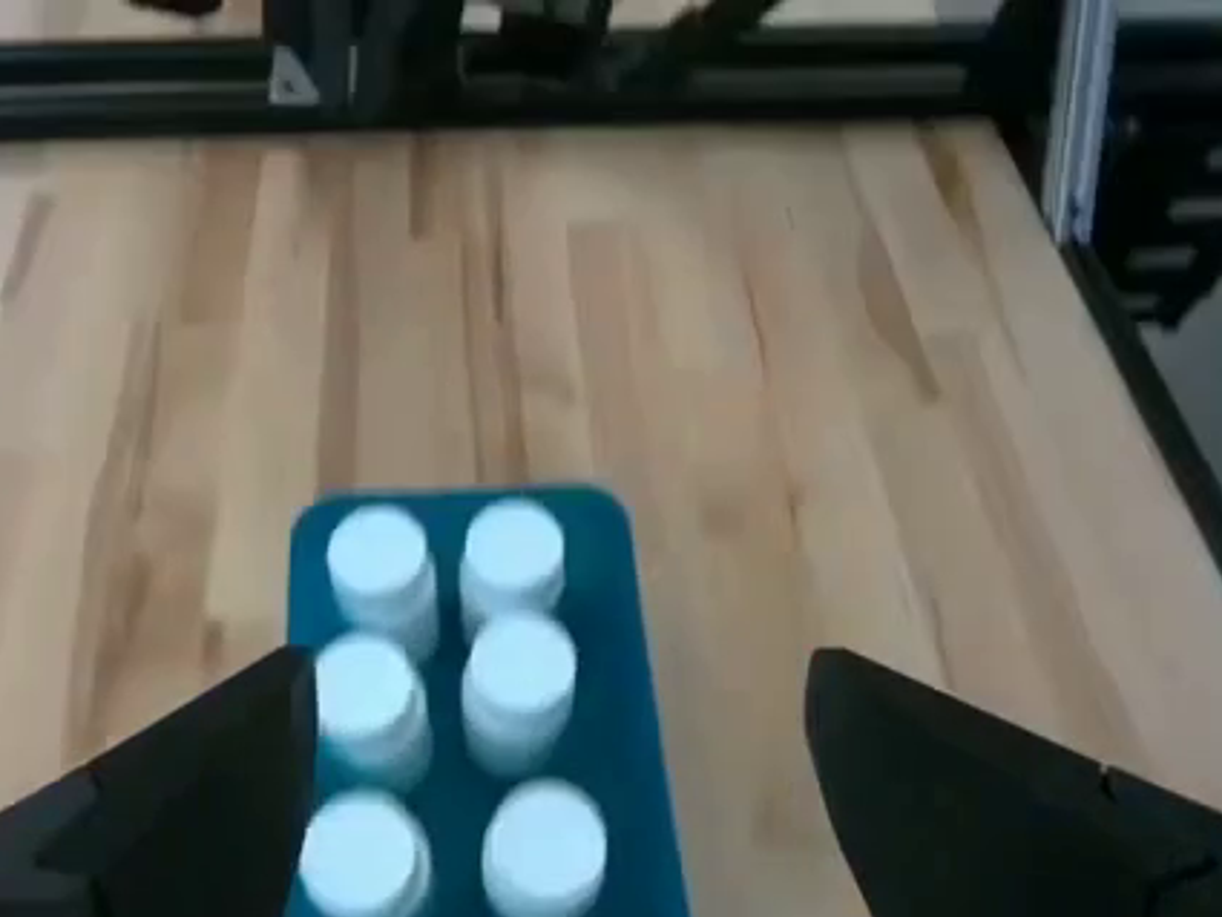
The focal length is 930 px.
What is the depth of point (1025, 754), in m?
0.08
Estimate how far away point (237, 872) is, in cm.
8.0
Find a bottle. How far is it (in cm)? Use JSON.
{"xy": [380, 573], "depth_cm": 33.0}
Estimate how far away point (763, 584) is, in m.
0.41
